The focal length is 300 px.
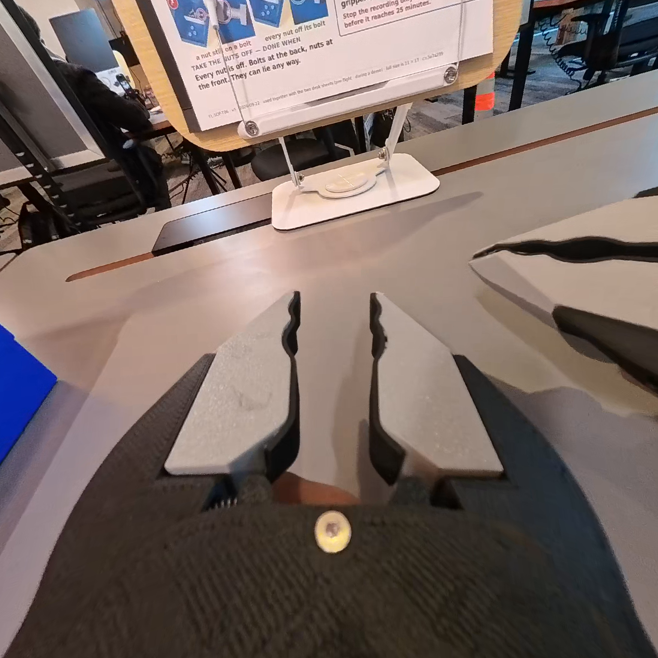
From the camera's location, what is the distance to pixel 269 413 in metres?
0.075

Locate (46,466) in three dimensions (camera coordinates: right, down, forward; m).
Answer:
(-0.197, 0.096, 0.219)

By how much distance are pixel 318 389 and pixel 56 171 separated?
0.791 m

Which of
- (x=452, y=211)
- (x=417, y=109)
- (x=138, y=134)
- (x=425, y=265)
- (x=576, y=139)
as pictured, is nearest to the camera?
(x=425, y=265)

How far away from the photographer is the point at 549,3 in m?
1.755

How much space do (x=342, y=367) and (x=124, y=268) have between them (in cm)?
35.8

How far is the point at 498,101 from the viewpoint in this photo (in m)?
2.988

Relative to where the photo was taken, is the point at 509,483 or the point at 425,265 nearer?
the point at 509,483

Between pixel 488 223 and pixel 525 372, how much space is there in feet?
0.604

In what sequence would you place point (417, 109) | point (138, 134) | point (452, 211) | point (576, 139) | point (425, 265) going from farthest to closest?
1. point (417, 109)
2. point (138, 134)
3. point (576, 139)
4. point (452, 211)
5. point (425, 265)

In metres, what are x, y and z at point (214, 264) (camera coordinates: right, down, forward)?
(-0.137, -0.078, 0.366)

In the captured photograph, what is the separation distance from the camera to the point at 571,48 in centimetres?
209.0

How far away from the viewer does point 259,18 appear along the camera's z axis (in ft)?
0.813

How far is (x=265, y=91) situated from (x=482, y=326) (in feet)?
0.917

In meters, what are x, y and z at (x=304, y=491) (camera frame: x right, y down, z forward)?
(-0.013, 0.090, 0.170)

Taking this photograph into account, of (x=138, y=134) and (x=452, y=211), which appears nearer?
(x=452, y=211)

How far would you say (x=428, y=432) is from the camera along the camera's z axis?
0.230 feet

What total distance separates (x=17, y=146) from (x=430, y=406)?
2.791 feet

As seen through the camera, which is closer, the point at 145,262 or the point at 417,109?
the point at 145,262

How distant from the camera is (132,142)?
1.750 metres

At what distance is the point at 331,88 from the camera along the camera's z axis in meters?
0.274

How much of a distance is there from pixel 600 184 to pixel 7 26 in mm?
882

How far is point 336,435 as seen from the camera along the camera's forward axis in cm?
18.7
